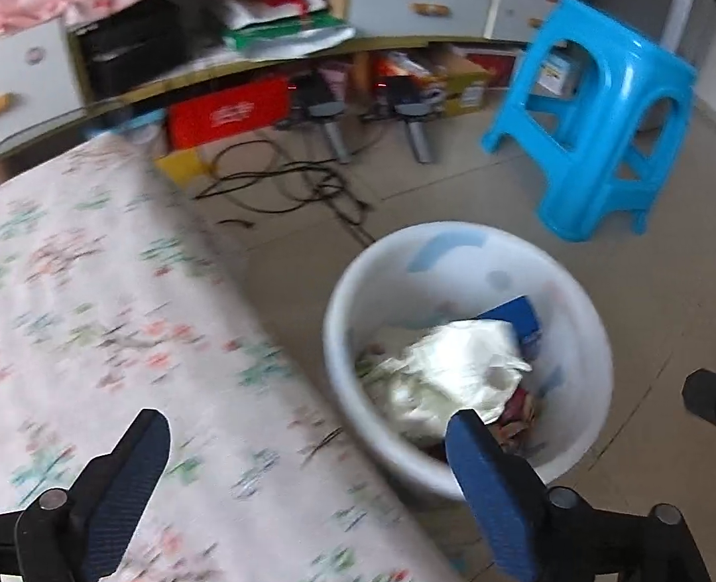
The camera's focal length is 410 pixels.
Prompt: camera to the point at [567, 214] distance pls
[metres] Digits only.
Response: 0.771

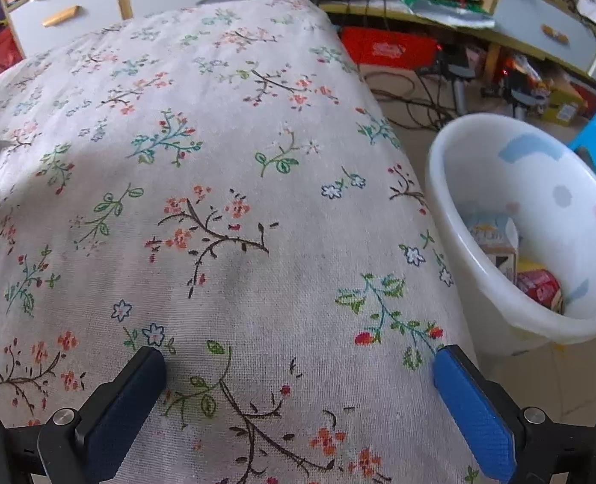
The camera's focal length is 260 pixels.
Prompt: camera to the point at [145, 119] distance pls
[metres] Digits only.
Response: 0.159

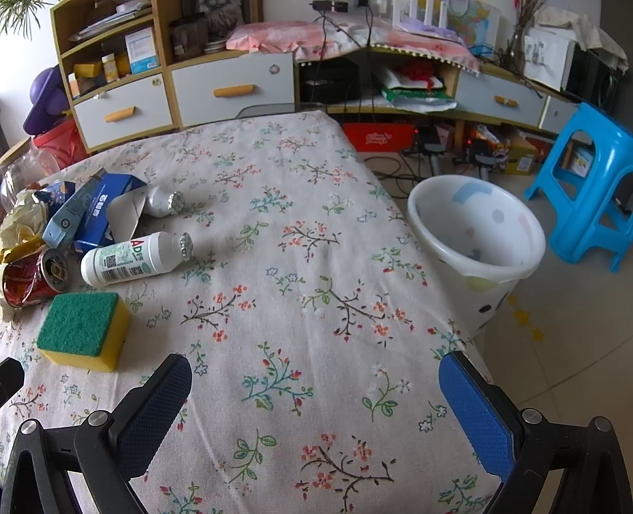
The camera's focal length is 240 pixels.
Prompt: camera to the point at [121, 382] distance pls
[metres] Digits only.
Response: 0.159

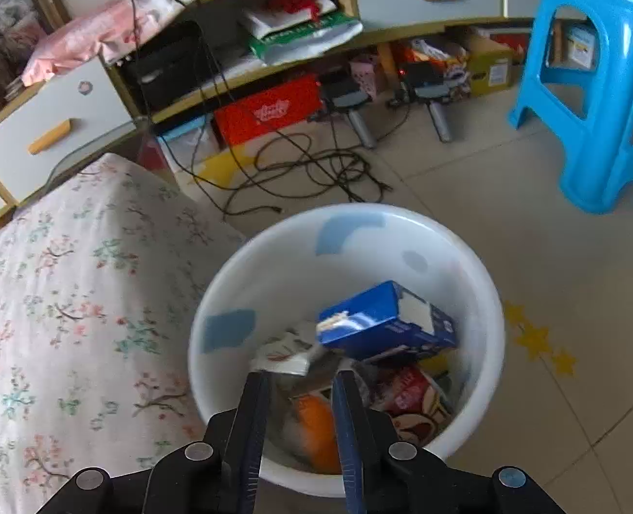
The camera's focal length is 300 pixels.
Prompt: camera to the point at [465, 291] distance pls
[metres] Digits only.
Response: 0.198

